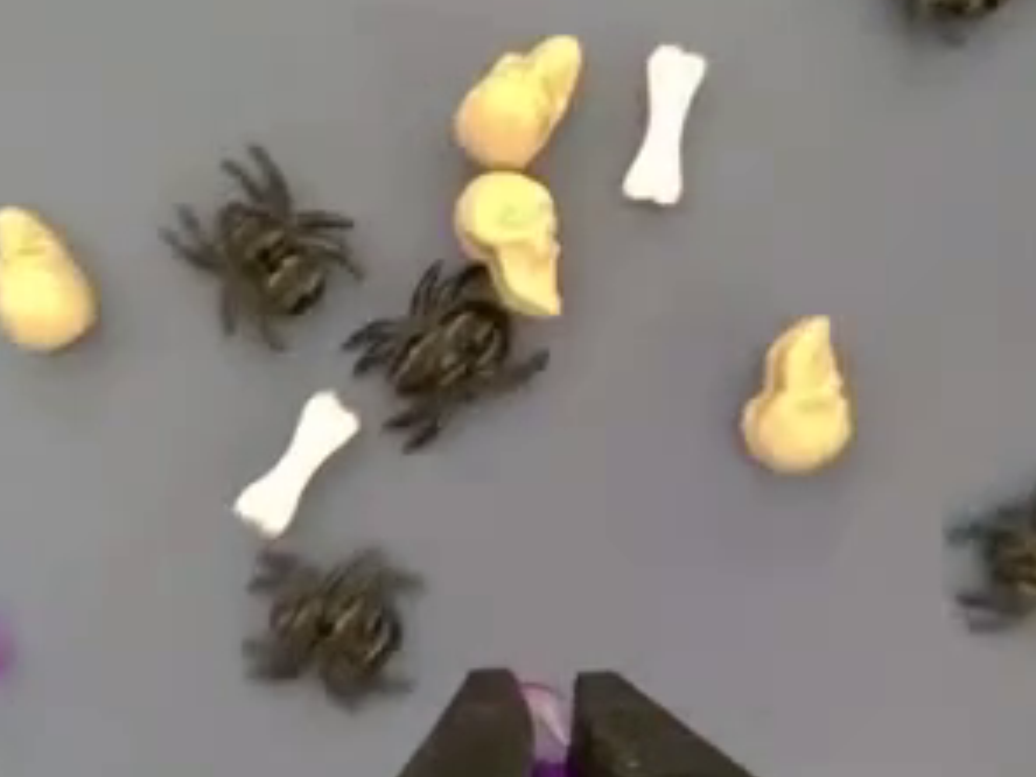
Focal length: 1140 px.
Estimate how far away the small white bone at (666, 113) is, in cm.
18.2
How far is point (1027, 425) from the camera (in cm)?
19.1
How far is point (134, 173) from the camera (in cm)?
19.6
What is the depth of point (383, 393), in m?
0.195
